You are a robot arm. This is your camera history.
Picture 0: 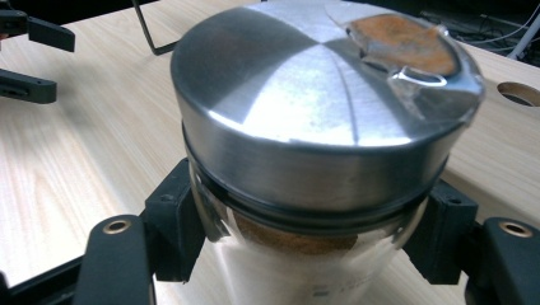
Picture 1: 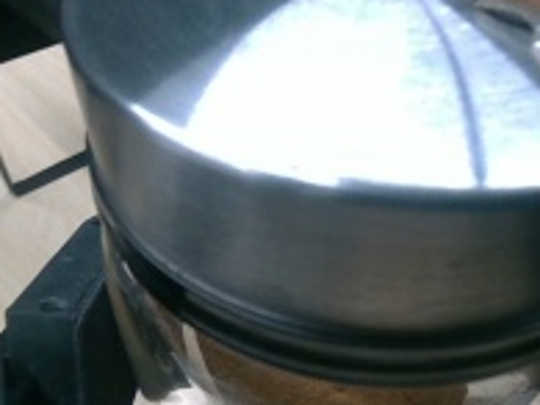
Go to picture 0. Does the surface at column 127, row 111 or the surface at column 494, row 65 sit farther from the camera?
The surface at column 494, row 65, by depth.
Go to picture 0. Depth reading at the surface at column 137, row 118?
It's about 29.6 cm away.
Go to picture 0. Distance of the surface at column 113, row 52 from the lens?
The surface at column 113, row 52 sits about 39.9 cm away.
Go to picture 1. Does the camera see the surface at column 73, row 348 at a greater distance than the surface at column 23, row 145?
No.
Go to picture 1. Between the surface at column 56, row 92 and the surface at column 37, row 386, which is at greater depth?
The surface at column 56, row 92 is further away.
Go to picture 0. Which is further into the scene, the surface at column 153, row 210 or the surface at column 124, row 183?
The surface at column 124, row 183 is more distant.
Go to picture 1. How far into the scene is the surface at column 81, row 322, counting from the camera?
Depth: 7.0 cm.
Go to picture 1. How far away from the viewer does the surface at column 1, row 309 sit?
About 39.9 cm.
